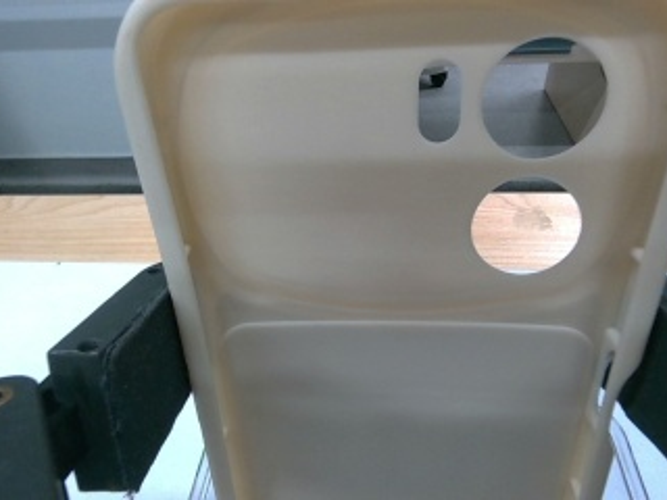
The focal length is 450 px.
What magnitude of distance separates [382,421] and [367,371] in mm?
11

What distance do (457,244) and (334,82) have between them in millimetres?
31

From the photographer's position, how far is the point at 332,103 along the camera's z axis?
0.208 ft

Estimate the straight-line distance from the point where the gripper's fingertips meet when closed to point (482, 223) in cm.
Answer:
19.9

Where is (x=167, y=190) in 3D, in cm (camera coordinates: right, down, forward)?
(-2.4, -0.9, 6.6)

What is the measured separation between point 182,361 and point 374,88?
0.06 m

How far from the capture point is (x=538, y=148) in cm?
143.8

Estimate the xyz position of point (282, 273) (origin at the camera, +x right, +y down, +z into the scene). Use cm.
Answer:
(-0.8, 0.4, 7.5)

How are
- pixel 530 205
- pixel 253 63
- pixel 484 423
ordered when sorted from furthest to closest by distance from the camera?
pixel 530 205 > pixel 484 423 > pixel 253 63

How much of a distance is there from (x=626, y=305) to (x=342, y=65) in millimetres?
57

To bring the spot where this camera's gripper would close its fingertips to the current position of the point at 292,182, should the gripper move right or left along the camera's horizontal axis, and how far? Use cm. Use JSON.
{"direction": "left", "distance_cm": 1.9}

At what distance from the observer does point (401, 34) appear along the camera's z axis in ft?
0.20

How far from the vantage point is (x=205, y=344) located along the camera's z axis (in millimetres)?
78

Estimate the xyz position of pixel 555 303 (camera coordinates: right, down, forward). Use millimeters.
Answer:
(37, 9, 73)

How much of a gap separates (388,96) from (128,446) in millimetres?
62

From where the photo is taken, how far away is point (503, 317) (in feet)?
0.24

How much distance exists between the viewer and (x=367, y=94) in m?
0.06

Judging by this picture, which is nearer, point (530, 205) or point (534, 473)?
point (534, 473)

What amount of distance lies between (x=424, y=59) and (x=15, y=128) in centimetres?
174.7

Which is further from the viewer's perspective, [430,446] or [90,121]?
[90,121]

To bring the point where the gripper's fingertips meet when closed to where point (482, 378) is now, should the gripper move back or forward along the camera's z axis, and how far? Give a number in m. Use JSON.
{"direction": "back", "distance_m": 0.033}

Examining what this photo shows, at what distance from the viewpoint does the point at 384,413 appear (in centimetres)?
8.3

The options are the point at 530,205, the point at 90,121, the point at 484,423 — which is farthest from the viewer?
the point at 90,121

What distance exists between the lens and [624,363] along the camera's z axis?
0.07 meters

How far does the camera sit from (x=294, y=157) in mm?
66

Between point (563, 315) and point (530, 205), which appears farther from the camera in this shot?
point (530, 205)

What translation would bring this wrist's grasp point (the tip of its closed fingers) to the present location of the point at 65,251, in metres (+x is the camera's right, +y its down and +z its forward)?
(-0.198, -0.006, 0.207)
